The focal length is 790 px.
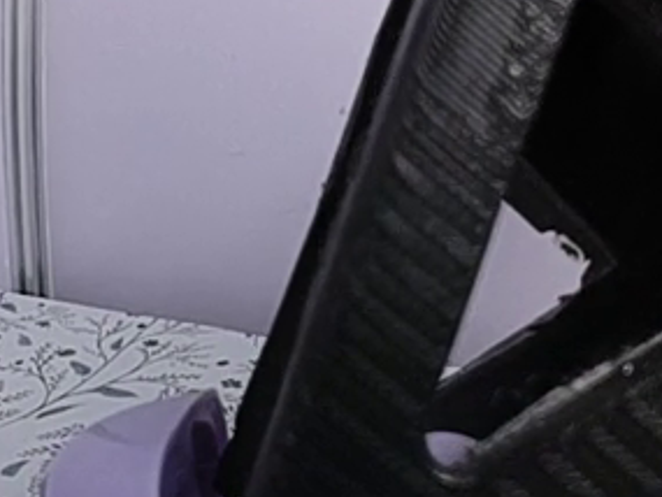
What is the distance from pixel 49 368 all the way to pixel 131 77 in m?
0.289

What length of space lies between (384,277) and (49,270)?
0.816 meters

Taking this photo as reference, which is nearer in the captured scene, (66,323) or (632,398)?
(632,398)

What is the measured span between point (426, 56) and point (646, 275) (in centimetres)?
7.0

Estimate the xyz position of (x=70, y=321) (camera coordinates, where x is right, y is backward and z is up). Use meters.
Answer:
(-0.241, -0.705, -0.067)

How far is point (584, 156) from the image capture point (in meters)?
0.107

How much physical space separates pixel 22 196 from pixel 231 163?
0.236 meters

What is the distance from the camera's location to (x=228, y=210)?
2.398 feet

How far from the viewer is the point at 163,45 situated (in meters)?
0.710

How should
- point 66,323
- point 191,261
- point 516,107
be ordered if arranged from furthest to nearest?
1. point 191,261
2. point 66,323
3. point 516,107

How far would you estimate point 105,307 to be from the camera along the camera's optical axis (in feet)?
2.625

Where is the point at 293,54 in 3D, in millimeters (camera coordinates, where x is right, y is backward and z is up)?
(-32, -678, 169)

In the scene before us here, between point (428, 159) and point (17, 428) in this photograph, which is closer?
point (428, 159)

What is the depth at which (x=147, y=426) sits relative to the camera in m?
0.071

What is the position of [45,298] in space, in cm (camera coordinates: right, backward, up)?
(-30.7, -81.4, -5.2)

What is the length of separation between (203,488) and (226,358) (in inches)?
22.72

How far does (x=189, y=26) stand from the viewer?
698mm

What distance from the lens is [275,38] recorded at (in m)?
0.677

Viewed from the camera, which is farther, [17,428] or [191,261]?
[191,261]

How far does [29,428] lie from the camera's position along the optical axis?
50.8cm

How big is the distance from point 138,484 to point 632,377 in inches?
1.60

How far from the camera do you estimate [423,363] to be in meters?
0.052

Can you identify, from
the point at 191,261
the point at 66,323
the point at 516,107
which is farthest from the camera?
the point at 191,261
